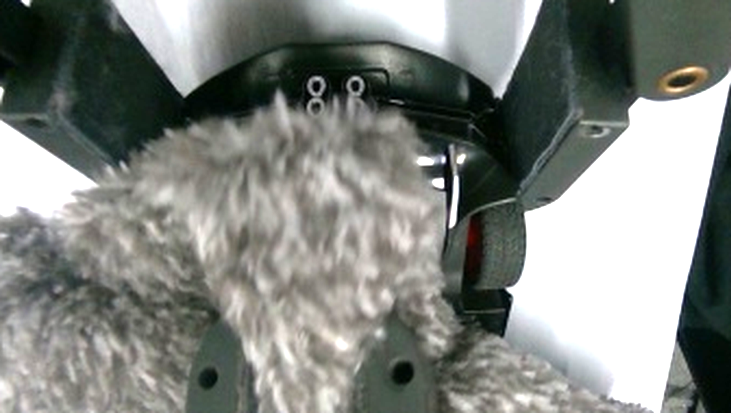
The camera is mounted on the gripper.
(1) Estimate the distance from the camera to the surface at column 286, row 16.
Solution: 10.4 cm
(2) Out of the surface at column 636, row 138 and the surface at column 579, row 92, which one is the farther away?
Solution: The surface at column 636, row 138
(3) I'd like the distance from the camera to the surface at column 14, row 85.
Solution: 6.1 cm
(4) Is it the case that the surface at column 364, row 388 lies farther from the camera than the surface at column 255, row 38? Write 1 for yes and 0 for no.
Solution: 0
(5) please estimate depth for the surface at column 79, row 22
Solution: 6.4 cm
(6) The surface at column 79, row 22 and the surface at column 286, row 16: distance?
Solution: 4.8 cm
